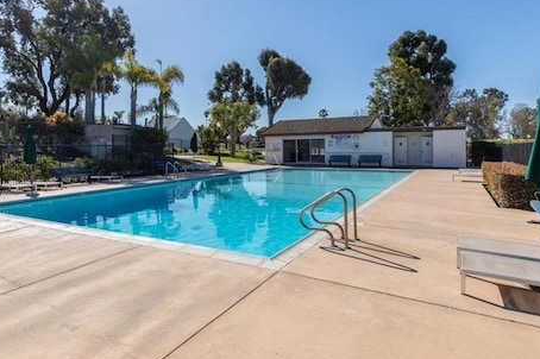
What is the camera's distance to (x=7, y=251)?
5393 millimetres

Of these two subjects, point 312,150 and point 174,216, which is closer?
point 174,216

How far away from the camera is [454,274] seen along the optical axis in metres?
4.62

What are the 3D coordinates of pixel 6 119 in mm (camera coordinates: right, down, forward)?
(-20904, -4757, 25083)

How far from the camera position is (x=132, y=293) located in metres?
3.91

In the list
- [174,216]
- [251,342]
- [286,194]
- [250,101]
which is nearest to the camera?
[251,342]

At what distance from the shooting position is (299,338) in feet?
10.0

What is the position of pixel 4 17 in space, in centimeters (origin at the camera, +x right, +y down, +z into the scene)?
(-2523, -1537, 2915)

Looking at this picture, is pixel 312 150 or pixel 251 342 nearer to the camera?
pixel 251 342

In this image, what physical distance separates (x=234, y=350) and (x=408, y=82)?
3582 centimetres

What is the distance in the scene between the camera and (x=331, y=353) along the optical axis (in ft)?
9.39

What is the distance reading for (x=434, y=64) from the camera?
3854cm

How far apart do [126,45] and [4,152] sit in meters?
24.2

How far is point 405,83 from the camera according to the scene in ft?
111

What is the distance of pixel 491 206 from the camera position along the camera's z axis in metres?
9.56

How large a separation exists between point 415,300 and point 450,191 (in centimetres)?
986

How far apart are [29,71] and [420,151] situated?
121 ft

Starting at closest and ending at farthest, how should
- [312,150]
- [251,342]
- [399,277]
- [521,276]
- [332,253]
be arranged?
[251,342] < [521,276] < [399,277] < [332,253] < [312,150]

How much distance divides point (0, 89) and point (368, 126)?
35.4m

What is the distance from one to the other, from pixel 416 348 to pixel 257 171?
67.8ft

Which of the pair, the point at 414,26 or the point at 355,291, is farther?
the point at 414,26

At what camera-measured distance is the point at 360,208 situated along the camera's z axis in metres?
9.32

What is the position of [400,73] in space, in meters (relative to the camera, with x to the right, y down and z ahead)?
(12.85, -10.67, 33.71)
